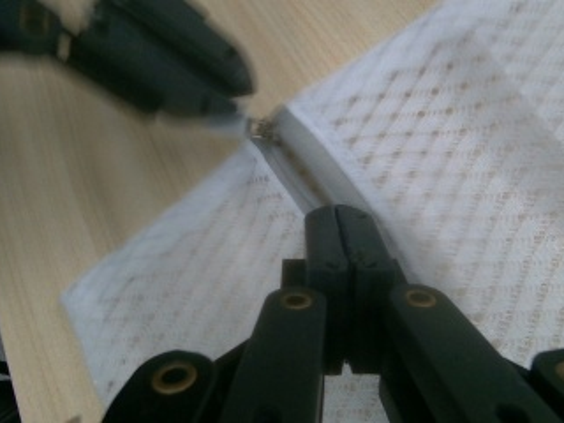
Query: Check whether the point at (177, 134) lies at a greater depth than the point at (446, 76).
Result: yep
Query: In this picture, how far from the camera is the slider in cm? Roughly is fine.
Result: 13 centimeters
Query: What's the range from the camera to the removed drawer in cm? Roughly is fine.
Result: I can't spot any removed drawer.
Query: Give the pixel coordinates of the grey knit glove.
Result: No grey knit glove in view, so I can't say.
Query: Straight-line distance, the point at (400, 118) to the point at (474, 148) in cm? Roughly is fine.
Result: 2 centimeters
